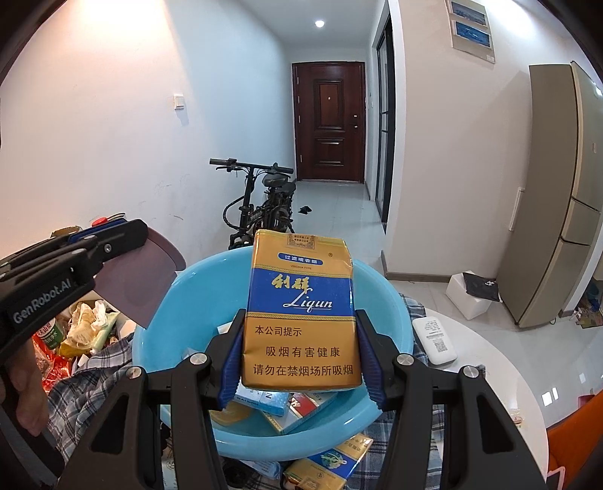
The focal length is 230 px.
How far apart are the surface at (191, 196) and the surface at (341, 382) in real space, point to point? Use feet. 4.7 ft
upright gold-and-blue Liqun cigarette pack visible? yes
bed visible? no
